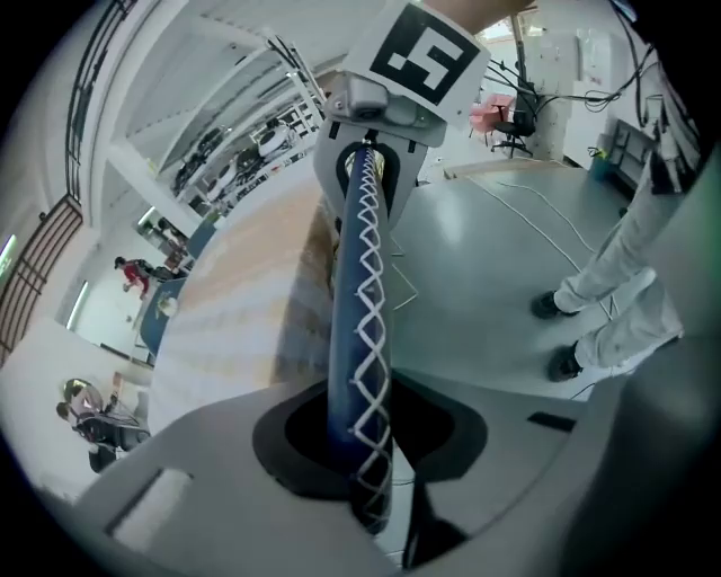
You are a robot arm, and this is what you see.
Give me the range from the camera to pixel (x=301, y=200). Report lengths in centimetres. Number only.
36.3
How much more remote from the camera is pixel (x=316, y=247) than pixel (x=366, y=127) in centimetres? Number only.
16.7
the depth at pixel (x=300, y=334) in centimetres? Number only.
20.5
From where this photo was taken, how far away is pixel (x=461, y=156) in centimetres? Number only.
209.8
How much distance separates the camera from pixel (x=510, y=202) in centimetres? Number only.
101.8
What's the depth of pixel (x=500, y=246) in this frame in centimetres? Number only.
89.8
